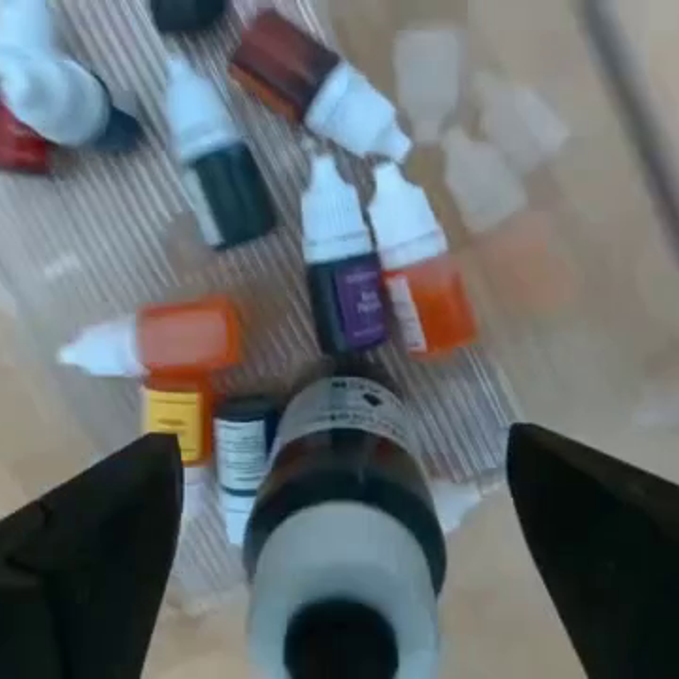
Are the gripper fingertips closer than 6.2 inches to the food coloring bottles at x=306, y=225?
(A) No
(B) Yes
(B) Yes
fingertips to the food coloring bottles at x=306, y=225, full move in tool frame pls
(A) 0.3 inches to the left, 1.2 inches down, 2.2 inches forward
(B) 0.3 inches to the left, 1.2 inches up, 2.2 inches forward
(B) 0.3 inches to the left, 1.2 inches up, 2.2 inches forward
